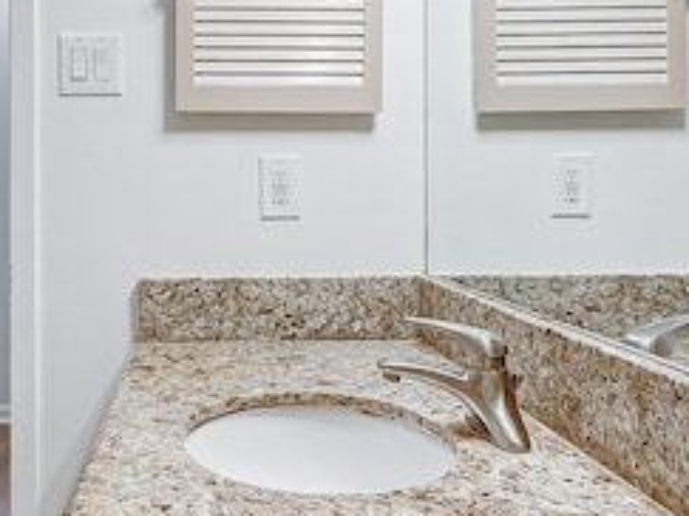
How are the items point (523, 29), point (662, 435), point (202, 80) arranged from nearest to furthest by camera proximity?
1. point (662, 435)
2. point (523, 29)
3. point (202, 80)

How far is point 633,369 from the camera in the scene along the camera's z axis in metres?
0.86

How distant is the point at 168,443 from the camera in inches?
34.8

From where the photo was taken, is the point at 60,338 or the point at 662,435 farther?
the point at 60,338

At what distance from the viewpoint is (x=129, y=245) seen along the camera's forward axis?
1.48 meters

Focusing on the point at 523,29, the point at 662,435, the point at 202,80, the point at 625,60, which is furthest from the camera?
the point at 202,80

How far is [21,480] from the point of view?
1.46m

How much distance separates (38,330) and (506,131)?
86 centimetres

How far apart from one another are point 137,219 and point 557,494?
925 mm

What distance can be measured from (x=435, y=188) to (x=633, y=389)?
0.74 meters

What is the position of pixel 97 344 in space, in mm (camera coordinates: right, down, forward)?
(-448, 155, 1476)

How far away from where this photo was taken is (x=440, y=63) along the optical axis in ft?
4.84

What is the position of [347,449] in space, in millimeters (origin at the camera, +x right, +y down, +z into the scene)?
(-4, 246, 1121)

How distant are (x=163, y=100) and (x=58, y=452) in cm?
66

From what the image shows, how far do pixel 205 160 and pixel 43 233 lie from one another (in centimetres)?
32

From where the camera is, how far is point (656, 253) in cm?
92

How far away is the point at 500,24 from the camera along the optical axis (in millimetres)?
1274

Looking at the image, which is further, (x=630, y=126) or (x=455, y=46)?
(x=455, y=46)

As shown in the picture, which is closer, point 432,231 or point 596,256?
point 596,256

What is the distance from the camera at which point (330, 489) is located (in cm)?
110

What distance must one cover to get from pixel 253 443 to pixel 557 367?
1.26 feet

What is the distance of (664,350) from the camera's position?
880 mm

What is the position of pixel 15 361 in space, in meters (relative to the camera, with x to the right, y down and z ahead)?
(-0.59, 0.19, 1.44)
